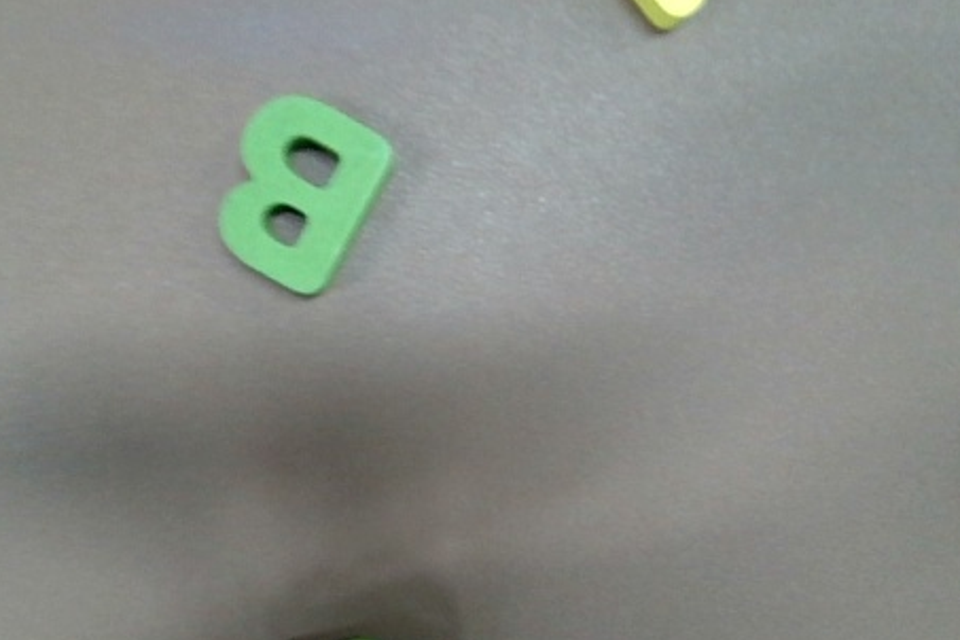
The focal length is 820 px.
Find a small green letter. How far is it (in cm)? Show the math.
Location: (291, 123)
Opposite edges: (254, 270), (338, 113)
Size in the image = √((338 − 254)² + (270 − 113)²) = 178 px
Physical size ≈ 3.0 cm
Depth = focal length × physical size / size in the image = 820 × 3.0 / 178 = 13.8 cm
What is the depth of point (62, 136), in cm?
14.5
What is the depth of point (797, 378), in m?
0.153
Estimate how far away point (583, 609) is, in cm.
15.8
